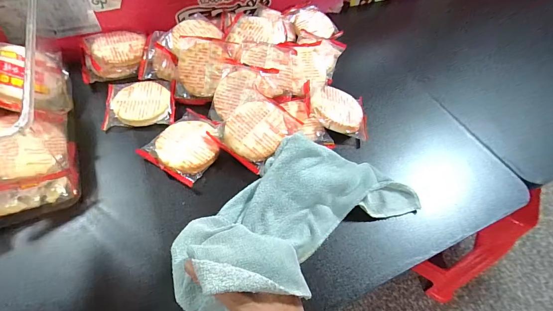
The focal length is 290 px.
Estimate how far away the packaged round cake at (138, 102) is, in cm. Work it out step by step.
Edges: (105, 109), (175, 102)
Physical size ~ 10.3 cm
Size in pixels = sqrt((175 - 105)**2 + (109 - 102)**2) = 70 px
Depth = focal length * physical size / size in pixels = 290 * 10.3 / 70 = 42.7 cm
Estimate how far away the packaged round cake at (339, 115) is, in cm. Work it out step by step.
Edges: (305, 83), (366, 139)
Physical size ~ 12.2 cm
Size in pixels = sqrt((366 - 305)**2 + (139 - 83)**2) = 83 px
Depth = focal length * physical size / size in pixels = 290 * 12.2 / 83 = 42.6 cm
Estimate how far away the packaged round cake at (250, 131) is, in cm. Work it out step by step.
Edges: (278, 103), (234, 157)
Physical size ~ 9.2 cm
Size in pixels = sqrt((278 - 234)**2 + (157 - 103)**2) = 70 px
Depth = focal length * physical size / size in pixels = 290 * 9.2 / 70 = 38.1 cm
